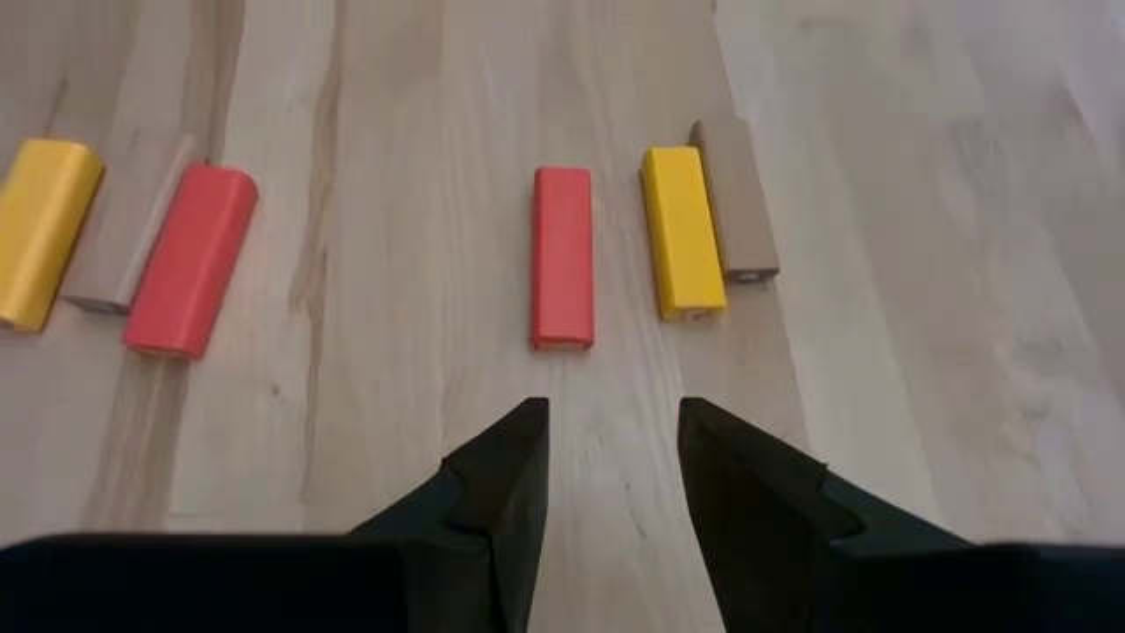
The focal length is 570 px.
1. Is a red block in the frame?
Yes
2. So how far away from us is the tan block at pixel (739, 199) in this picture?
241 mm
